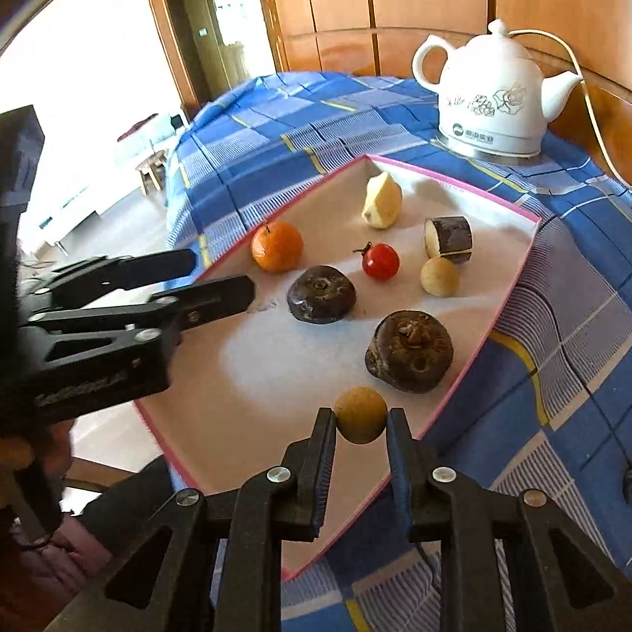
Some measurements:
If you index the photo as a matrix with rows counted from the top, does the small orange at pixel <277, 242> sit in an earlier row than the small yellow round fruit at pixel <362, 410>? yes
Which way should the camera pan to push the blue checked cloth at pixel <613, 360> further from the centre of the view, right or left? left
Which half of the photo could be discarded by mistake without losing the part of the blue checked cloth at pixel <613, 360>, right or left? left
